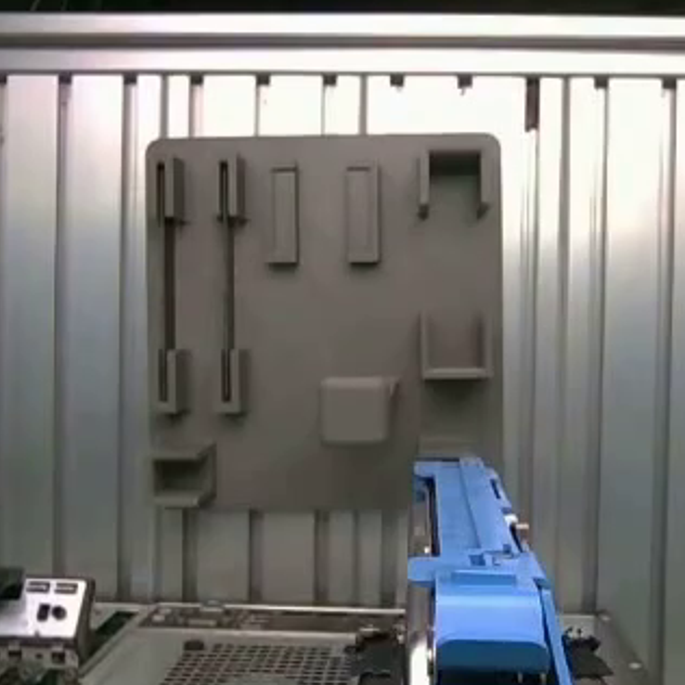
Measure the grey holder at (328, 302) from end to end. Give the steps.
Actual size ≈ 21.4 cm
Edge pixels: (323, 139), (328, 507)
Apparent size = √((328 − 323)² + (507 − 139)²) = 368 px
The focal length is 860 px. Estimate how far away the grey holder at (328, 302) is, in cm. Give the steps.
Distance from the camera = focal length × actual size / apparent size = 860 × 21.4 / 368 = 50.0 cm
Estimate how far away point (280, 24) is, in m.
0.505
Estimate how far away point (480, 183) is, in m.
0.487
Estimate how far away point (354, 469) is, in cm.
50.2
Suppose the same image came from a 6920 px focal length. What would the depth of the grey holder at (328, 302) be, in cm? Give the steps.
Distance from the camera = focal length × actual size / apparent size = 6920 × 21.4 / 368 = 402.4 cm
